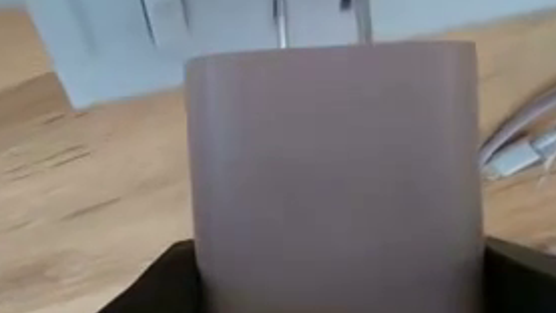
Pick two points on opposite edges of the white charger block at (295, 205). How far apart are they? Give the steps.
Physical size ≈ 3.8 cm
Edges: (194, 210), (481, 197)
Size in the image = sqrt((481 - 194)^2 + (210 - 197)^2) = 287 px
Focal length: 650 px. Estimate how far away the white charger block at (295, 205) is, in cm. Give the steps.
Distance from the camera = focal length * physical size / size in the image = 650 * 3.8 / 287 = 8.6 cm
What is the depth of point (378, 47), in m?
0.09
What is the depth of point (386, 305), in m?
0.09
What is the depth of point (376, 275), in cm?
8.5
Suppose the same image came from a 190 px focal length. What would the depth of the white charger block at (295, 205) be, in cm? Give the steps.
Distance from the camera = focal length * physical size / size in the image = 190 * 3.8 / 287 = 2.5 cm
